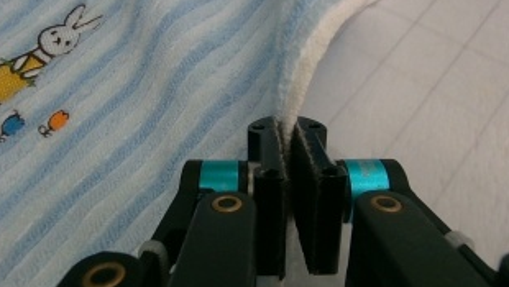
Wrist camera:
<question>Which of these two is further from the camera: pixel 56,64, pixel 401,171? Answer in a sentence.</question>
<answer>Of pixel 56,64 and pixel 401,171, the more remote from the camera is pixel 56,64.</answer>
<question>Estimate how far from the lens pixel 145,212 is. Answer in a sentence.</question>
<answer>In this image, the depth of pixel 145,212 is roughly 0.112 m.</answer>
<question>So which is further, pixel 215,155 or the rabbit located at 53,39? Answer in a sentence.</question>
<answer>Between pixel 215,155 and the rabbit located at 53,39, the object deeper in the scene is the rabbit located at 53,39.</answer>
<question>what is distance of pixel 353,107 to the camera
Answer in a sentence.</question>
<answer>From the lens, pixel 353,107 is about 0.122 m away.</answer>
<question>In this picture, how far from the camera is pixel 54,45? Answer in a sentence.</question>
<answer>By my estimate, pixel 54,45 is 0.147 m from the camera.</answer>
<question>Is the gap between the camera and pixel 255,77 smaller than 0.2 m? Answer yes or no.</question>
<answer>Yes</answer>
